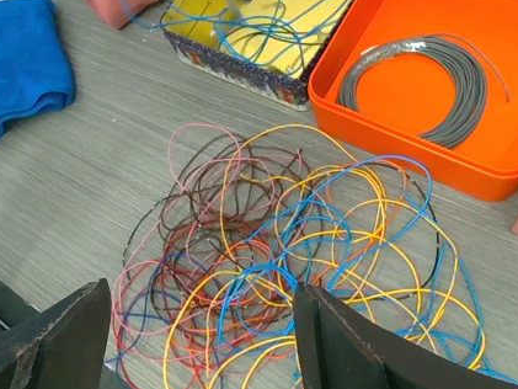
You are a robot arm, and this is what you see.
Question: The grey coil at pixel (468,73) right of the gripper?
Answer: Yes.

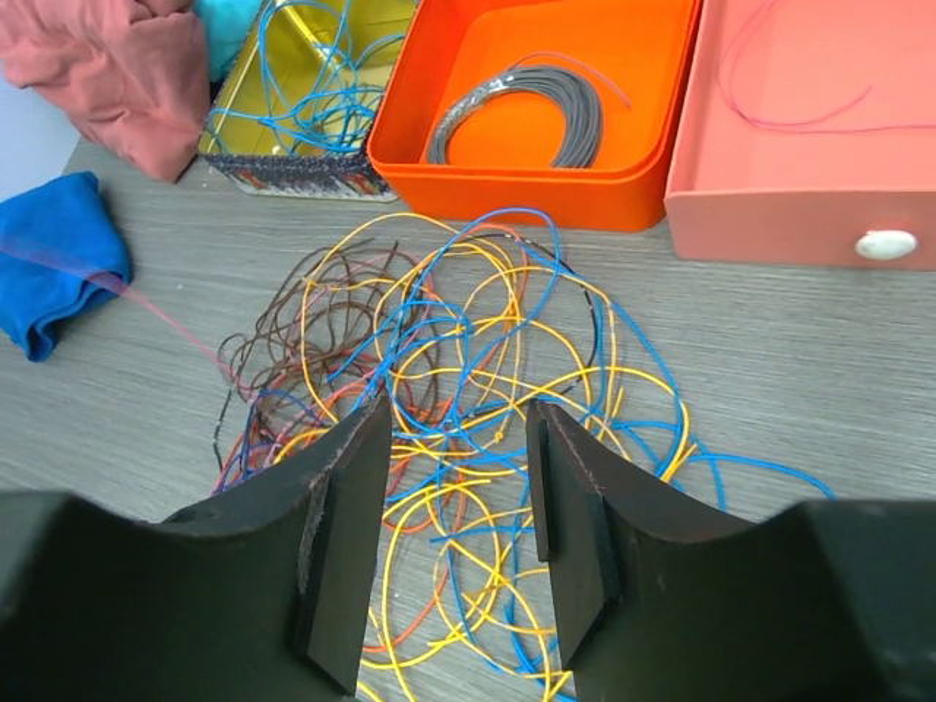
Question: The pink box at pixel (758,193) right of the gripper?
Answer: Yes.

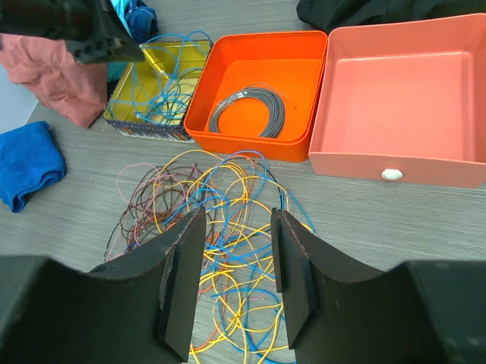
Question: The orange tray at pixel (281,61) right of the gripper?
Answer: Yes.

